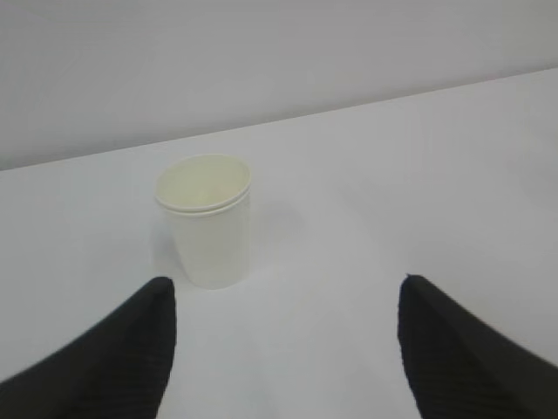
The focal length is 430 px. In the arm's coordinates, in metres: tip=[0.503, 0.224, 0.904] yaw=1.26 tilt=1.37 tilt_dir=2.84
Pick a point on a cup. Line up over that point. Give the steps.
Cup: at (207, 223)
Where the gripper would land: below the picture
Offset right in the picture ≈ -0.054 m
Offset up in the picture ≈ 0.151 m
Picture right, in the arm's axes = (cos(yaw), sin(yaw)) = (cos(1.26), sin(1.26)) = (0.306, 0.952)
Picture up, in the arm's axes = (-sin(yaw), cos(yaw)) = (-0.952, 0.306)
Move = offset right · picture right + offset up · picture up = -0.054 · (0.306, 0.952) + 0.151 · (-0.952, 0.306) = (-0.160, -0.005) m
Goal = tip + move = (0.503, 0.224) + (-0.160, -0.005) = (0.343, 0.219) m
Length of the move = √((-0.160)² + (-0.005)²) = 0.160 m
Lined up before the move (within 0.02 m)? 0.160 ≥ 0.02, so no
